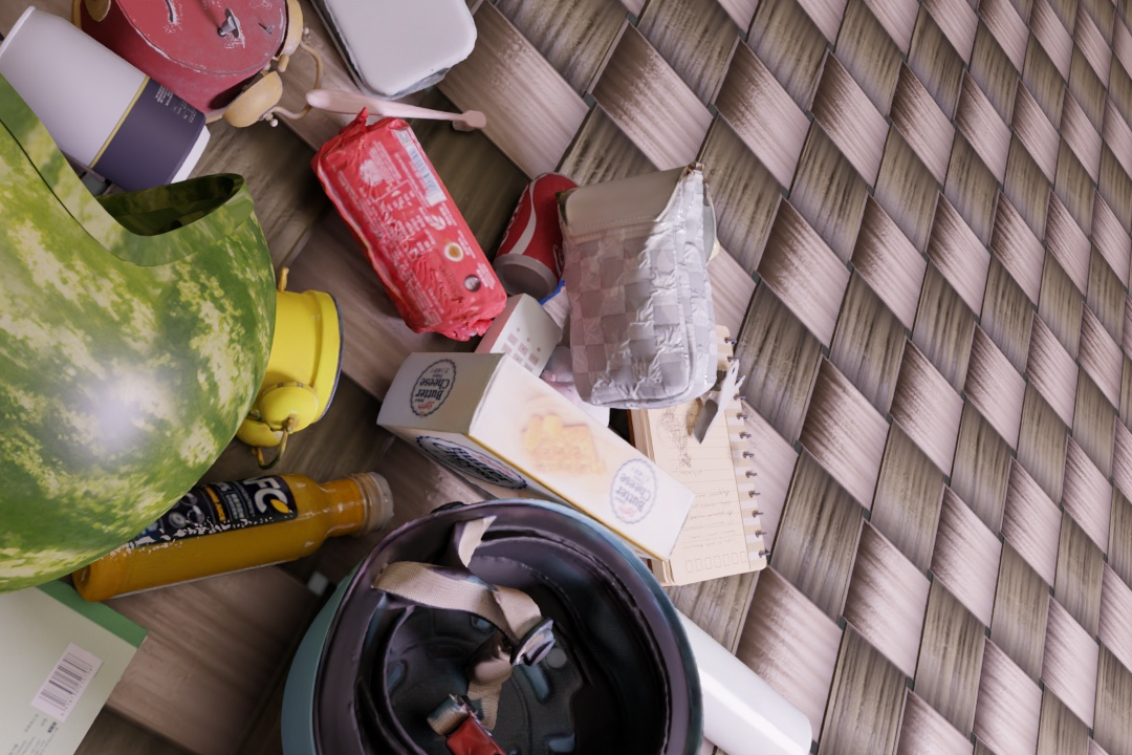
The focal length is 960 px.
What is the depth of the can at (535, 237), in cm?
75.8
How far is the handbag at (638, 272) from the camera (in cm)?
71.8
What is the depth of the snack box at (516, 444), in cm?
65.7
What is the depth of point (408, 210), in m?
0.626
